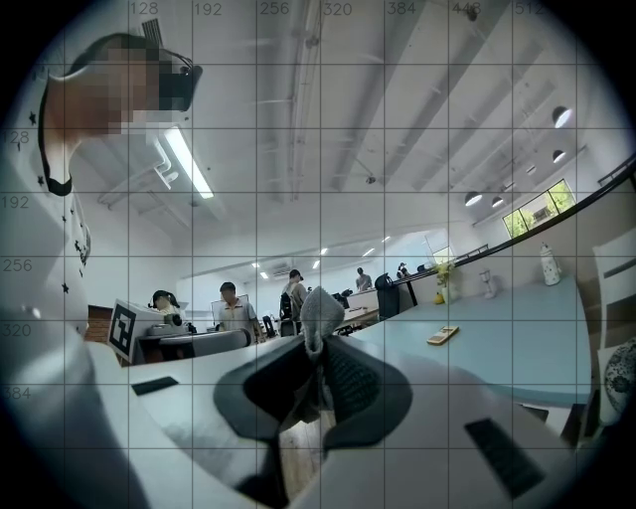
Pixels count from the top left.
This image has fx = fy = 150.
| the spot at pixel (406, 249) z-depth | 5.27 meters. |
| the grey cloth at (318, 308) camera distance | 0.10 meters. |
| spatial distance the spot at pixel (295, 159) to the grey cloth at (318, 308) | 2.71 meters. |
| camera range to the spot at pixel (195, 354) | 0.12 meters. |
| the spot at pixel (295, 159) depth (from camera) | 2.20 meters. |
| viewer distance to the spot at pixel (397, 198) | 3.85 meters. |
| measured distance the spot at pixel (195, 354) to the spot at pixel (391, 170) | 4.46 meters. |
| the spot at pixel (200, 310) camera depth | 3.14 meters. |
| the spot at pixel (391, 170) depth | 3.34 meters. |
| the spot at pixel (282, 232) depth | 3.05 meters. |
